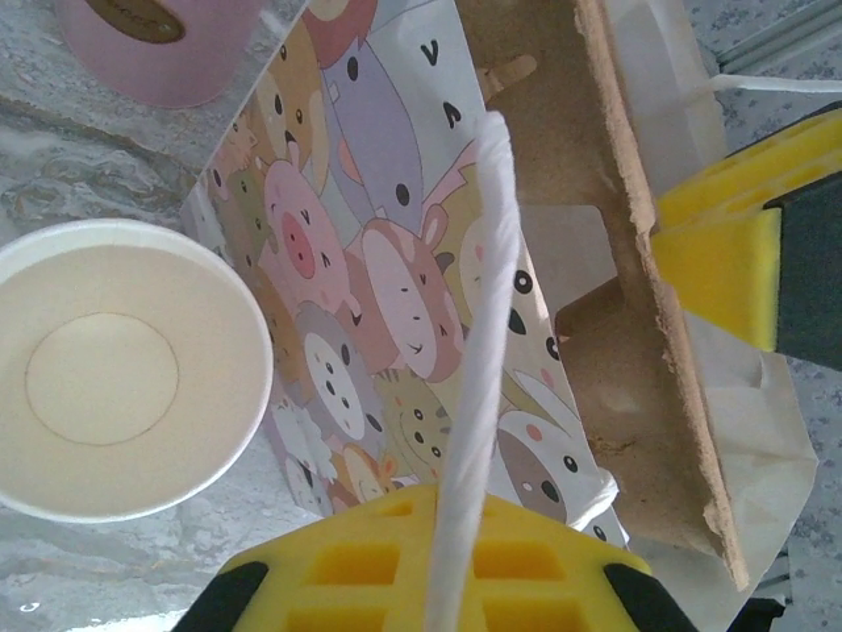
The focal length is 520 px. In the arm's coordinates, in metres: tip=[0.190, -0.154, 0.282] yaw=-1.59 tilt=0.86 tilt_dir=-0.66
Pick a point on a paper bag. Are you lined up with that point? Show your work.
Paper bag: at (340, 177)
Spot straight below the gripper: (182, 450)
Gap right in the picture ≈ 0.003 m
Gap up in the picture ≈ 0.090 m
Picture right, in the arm's axes = (cos(yaw), sin(yaw)) = (cos(-1.59), sin(-1.59)) = (-0.019, -1.000)
Picture up, in the arm's axes = (-sin(yaw), cos(yaw)) = (1.000, -0.019)
Move = gap right × picture right + gap up × picture up = 0.003 × (-0.019, -1.000) + 0.090 × (1.000, -0.019) = (0.090, -0.005) m
New position = tip + move = (0.190, -0.154) + (0.090, -0.005) = (0.280, -0.159) m
Distance to move = √(0.090² + (-0.005)²) = 0.090 m
Lined up (within 0.02 m)? 0.090 ≥ 0.02, so no
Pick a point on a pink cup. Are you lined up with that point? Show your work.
Pink cup: at (167, 53)
Spot straight below the gripper: (182, 450)
Gap right in the picture ≈ -0.039 m
Gap up in the picture ≈ 0.213 m
Picture right, in the arm's axes = (cos(yaw), sin(yaw)) = (cos(-1.59), sin(-1.59)) = (-0.019, -1.000)
Picture up, in the arm's axes = (-sin(yaw), cos(yaw)) = (1.000, -0.019)
Move = gap right × picture right + gap up × picture up = -0.039 × (-0.019, -1.000) + 0.213 × (1.000, -0.019) = (0.214, 0.035) m
New position = tip + move = (0.190, -0.154) + (0.214, 0.035) = (0.404, -0.119) m
Distance to move = √(0.214² + 0.035²) = 0.217 m
Lined up (within 0.02 m)? 0.217 ≥ 0.02, so no
